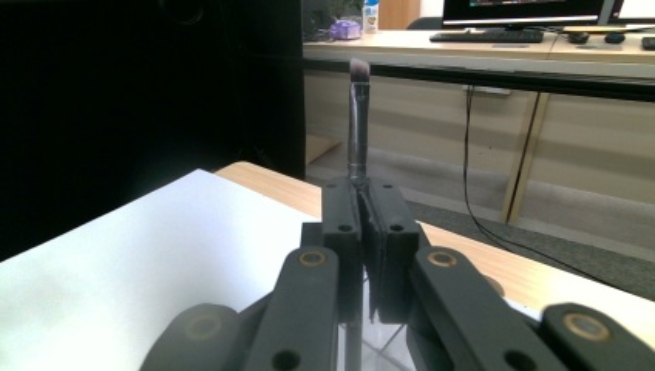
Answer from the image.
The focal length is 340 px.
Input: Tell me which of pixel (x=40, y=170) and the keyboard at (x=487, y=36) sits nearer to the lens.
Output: pixel (x=40, y=170)
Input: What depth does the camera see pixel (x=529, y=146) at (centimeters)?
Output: 129.5 cm
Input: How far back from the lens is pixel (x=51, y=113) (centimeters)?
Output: 92.5 cm
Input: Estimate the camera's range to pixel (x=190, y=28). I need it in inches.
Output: 48.5 in
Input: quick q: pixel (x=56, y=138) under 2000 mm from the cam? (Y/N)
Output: Y
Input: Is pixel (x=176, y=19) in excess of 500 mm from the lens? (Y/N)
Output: Y
